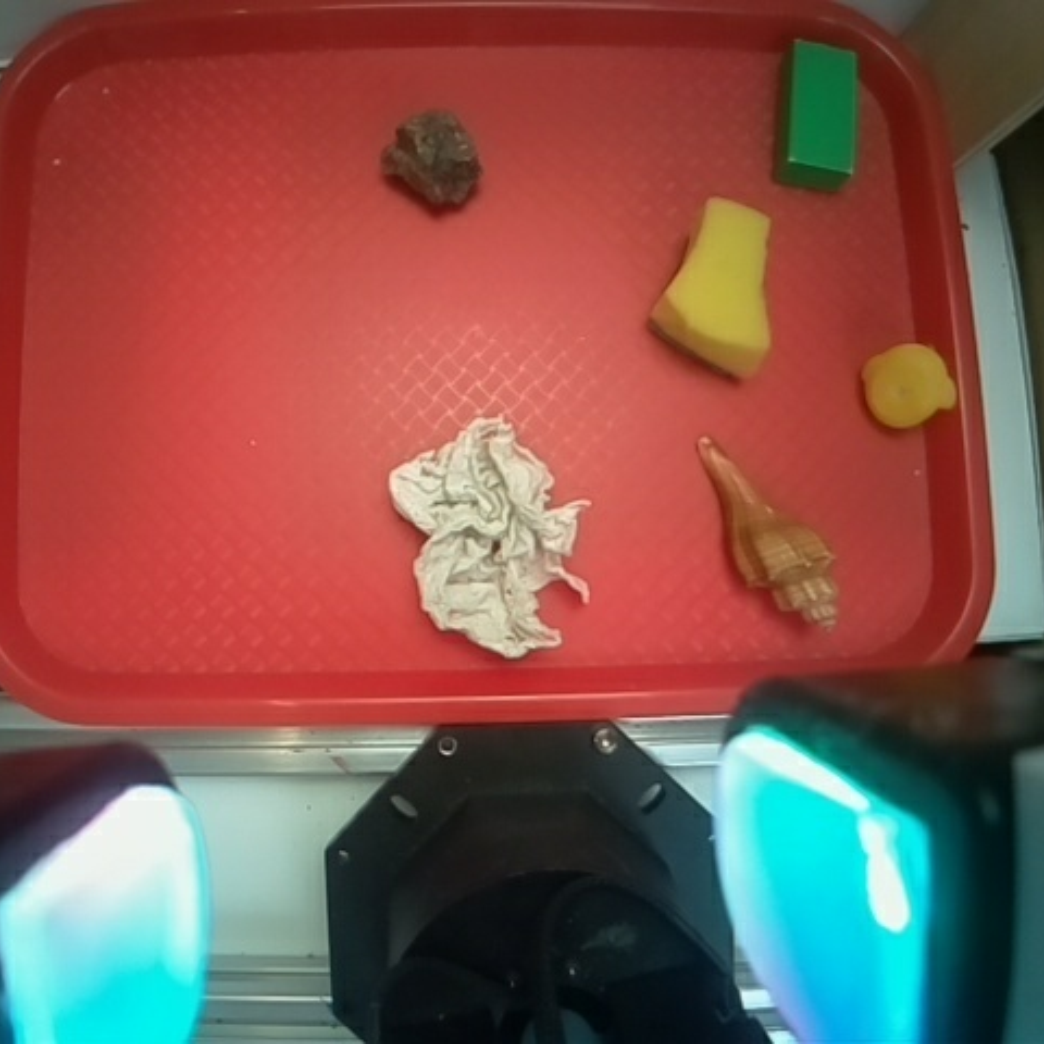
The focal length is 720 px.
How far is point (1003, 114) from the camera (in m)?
0.27
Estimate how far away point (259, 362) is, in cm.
29.9
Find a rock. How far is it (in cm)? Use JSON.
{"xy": [433, 155], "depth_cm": 28.9}
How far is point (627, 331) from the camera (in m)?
0.30
